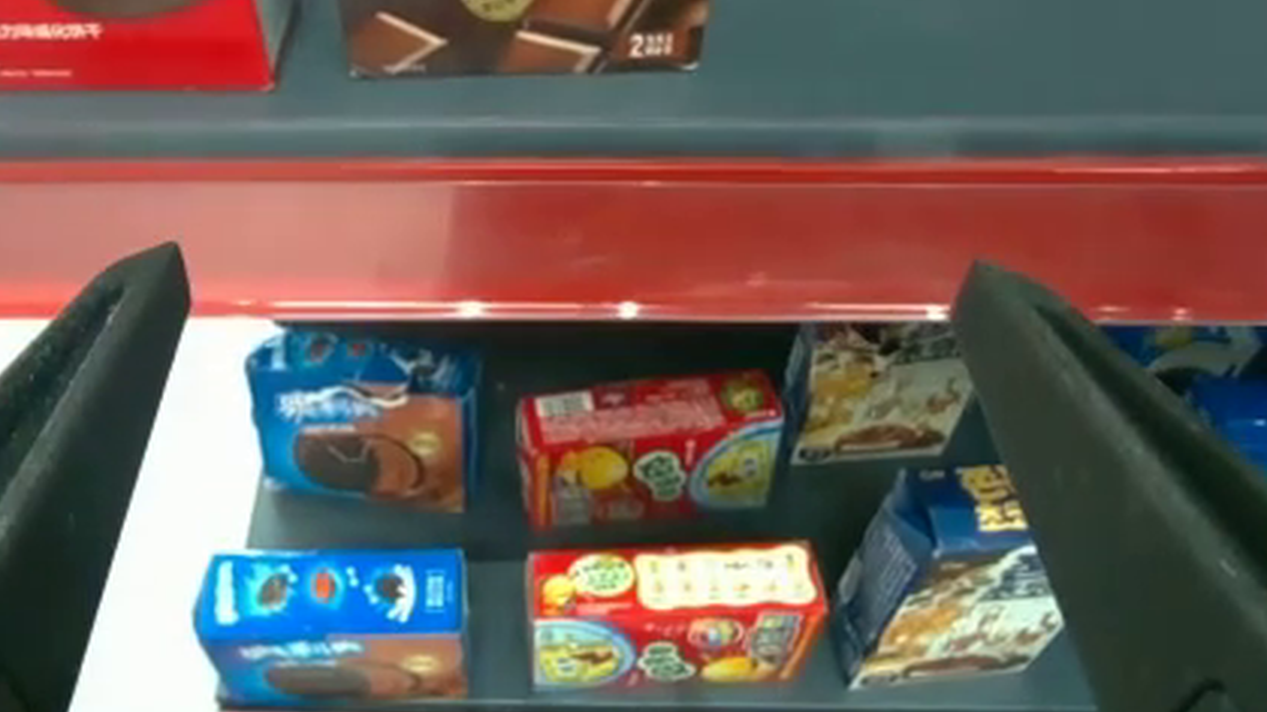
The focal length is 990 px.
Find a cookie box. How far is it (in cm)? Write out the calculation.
Position in the image: (656, 616)
Endpoints: (531, 623), (826, 610)
Size in pixels = √((826 - 531)² + (623 - 610)²) = 295 px
True size ≈ 14.7 cm
Distance = focal length × true size / size in pixels = 990 × 14.7 / 295 = 49.3 cm
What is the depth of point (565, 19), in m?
0.234
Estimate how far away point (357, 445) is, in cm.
56.4
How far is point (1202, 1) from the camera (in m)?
0.264
